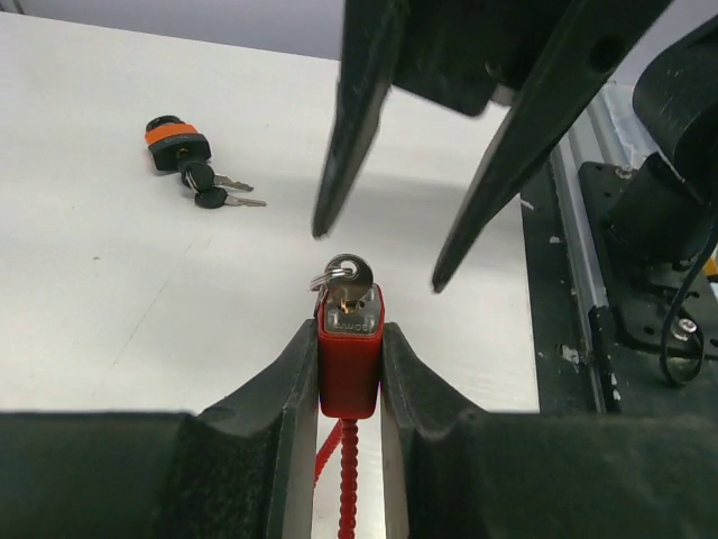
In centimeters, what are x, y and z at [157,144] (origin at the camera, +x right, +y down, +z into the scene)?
(-16.3, -10.5, 34.6)

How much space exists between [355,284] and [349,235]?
0.653ft

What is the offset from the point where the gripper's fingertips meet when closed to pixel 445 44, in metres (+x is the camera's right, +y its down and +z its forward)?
(0.034, -0.102, 0.007)

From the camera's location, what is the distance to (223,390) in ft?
0.774

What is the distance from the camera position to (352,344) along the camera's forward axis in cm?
11.8

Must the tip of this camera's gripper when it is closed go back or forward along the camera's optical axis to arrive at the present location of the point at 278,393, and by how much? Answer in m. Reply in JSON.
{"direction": "back", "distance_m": 0.063}

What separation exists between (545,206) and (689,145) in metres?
0.158

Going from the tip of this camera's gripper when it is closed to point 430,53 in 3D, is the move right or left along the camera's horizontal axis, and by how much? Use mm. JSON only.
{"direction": "right", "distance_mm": 29}

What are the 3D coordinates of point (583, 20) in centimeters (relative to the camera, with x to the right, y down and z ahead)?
(5.6, -6.5, 10.9)

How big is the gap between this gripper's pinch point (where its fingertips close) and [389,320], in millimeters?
128

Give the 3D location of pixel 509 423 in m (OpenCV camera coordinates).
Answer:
(0.012, 0.012, 0.035)

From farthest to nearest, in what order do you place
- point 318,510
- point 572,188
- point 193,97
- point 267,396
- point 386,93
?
point 193,97 > point 572,188 > point 318,510 > point 386,93 > point 267,396

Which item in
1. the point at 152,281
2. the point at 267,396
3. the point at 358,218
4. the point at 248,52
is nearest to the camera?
the point at 267,396

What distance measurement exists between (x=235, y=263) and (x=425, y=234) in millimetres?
140

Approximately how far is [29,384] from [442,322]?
0.770ft

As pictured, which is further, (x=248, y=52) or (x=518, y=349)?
(x=248, y=52)

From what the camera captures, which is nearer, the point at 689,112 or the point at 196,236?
the point at 689,112

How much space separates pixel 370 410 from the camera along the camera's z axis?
12.8 cm

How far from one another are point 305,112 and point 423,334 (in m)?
0.280

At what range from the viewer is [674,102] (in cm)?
24.1

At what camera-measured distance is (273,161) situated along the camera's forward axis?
0.380 m

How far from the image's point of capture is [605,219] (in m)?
0.335

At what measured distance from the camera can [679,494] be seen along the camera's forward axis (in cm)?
3.1

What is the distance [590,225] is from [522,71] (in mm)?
230

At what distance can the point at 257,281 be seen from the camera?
0.946 ft

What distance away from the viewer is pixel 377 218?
33.8 cm

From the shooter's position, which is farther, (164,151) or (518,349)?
(164,151)
